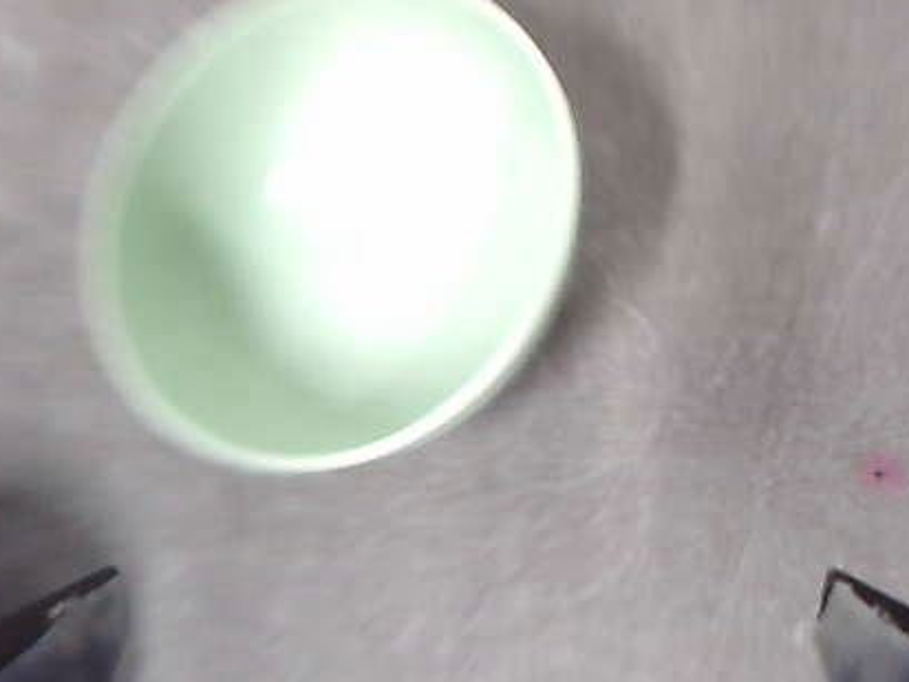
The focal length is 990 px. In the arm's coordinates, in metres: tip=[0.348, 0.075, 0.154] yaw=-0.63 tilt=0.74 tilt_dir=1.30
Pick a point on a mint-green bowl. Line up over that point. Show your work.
Mint-green bowl: pixel (332, 212)
Going straight down, the gripper lands at: (634, 657)
Offset right in the picture: about -0.084 m
Offset up in the picture: about 0.133 m
Picture right, in the arm's axes = (cos(yaw), sin(yaw)) = (cos(-0.63), sin(-0.63)) = (0.808, -0.589)
Picture up, in the arm's axes = (-sin(yaw), cos(yaw)) = (0.589, 0.808)
Move = offset right * picture right + offset up * picture up = -0.084 * (0.808, -0.589) + 0.133 * (0.589, 0.808) = (0.010, 0.157) m
Target = tip + move = (0.348, 0.075) + (0.010, 0.157) = (0.358, 0.232) m
Length of the move = sqrt(0.010^2 + 0.157^2) = 0.157 m
Already lined up (within 0.02 m)? 0.157 >= 0.02, so no
